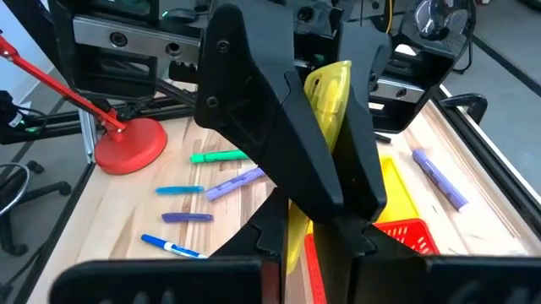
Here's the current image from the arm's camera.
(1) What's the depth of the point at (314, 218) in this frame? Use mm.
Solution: Relative to the camera, the point at (314, 218) sits at a depth of 82 mm.
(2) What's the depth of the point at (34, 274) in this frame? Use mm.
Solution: Relative to the camera, the point at (34, 274) sits at a depth of 422 mm.
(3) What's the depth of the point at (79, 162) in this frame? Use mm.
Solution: Relative to the camera, the point at (79, 162) sits at a depth of 1833 mm.
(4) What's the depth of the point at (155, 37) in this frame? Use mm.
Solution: Relative to the camera, the point at (155, 37) sits at a depth of 105 mm.
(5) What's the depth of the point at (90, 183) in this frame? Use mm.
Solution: Relative to the camera, the point at (90, 183) sits at a depth of 537 mm.
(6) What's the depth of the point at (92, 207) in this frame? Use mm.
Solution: Relative to the camera, the point at (92, 207) sits at a depth of 497 mm.
